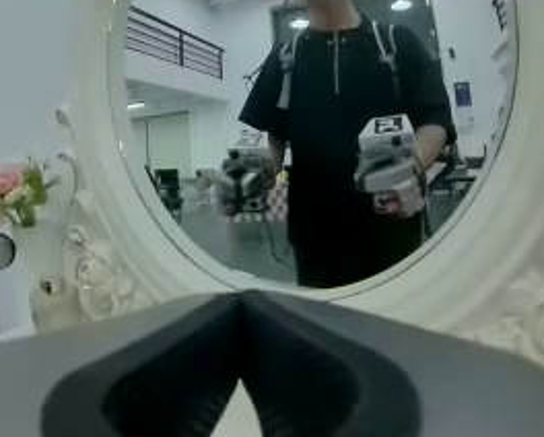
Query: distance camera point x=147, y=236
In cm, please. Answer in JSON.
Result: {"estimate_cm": 34.3}
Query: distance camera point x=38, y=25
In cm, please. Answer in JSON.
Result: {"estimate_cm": 39.0}
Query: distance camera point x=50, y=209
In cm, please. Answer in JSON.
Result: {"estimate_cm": 42.0}
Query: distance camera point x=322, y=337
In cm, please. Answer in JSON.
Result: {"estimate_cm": 8.5}
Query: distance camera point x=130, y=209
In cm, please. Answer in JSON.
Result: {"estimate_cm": 34.7}
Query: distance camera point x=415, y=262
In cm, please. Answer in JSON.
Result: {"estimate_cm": 26.8}
